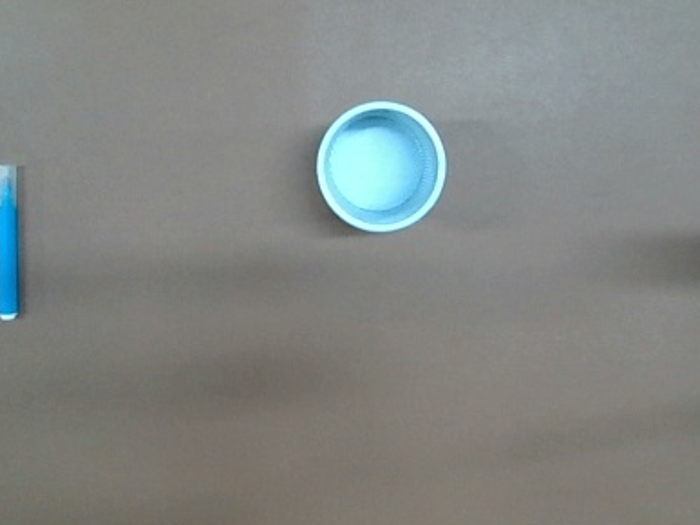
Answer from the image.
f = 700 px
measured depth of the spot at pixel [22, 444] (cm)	63.9
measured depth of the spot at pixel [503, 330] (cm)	60.4
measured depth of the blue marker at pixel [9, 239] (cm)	60.1
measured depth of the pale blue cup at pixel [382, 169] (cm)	57.9
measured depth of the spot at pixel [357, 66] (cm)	57.4
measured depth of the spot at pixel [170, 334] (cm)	61.7
